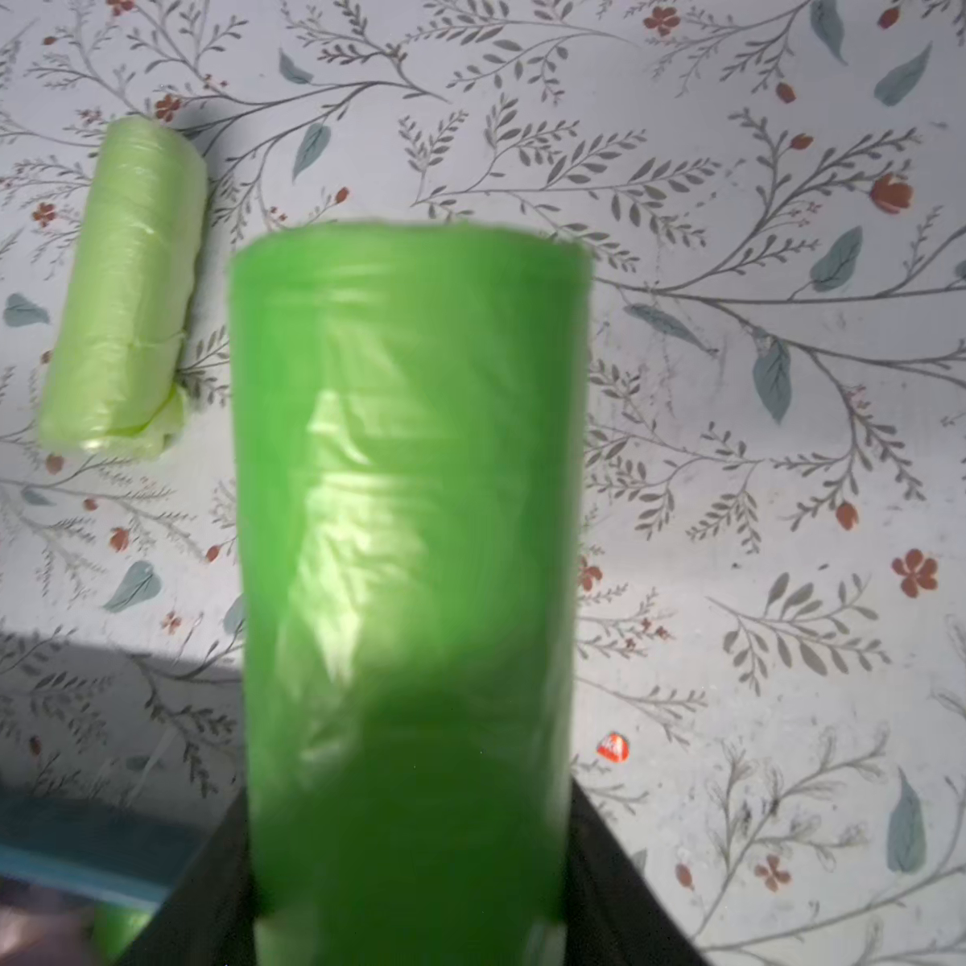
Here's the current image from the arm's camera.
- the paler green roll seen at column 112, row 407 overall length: 5.5 in.
